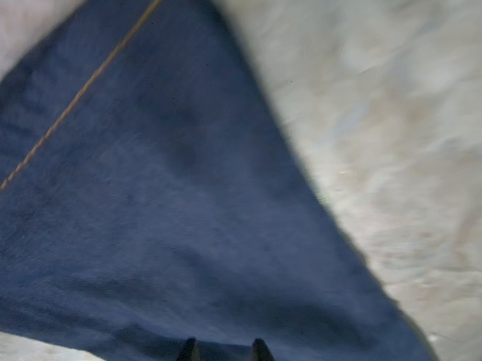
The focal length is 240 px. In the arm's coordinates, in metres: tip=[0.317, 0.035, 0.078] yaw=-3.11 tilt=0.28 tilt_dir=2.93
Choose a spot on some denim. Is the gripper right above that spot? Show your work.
Denim: at (145, 193)
Spot straight below the gripper: (196, 240)
Error right in the picture ≈ -0.025 m
Error up in the picture ≈ 0.034 m
Picture right, in the arm's axes = (cos(yaw), sin(yaw)) = (cos(-3.11), sin(-3.11)) = (-1.000, -0.032)
Picture up, in the arm's axes = (-sin(yaw), cos(yaw)) = (0.032, -1.000)
Move = error right · picture right + error up · picture up = -0.025 · (-1.000, -0.032) + 0.034 · (0.032, -1.000) = (0.026, -0.033) m
Goal = tip + move = (0.317, 0.035) + (0.026, -0.033) = (0.343, 0.002) m
Length of the move = √(0.026² + (-0.033)²) = 0.042 m
Lined up (within 0.02 m)? 0.042 ≥ 0.02, so no
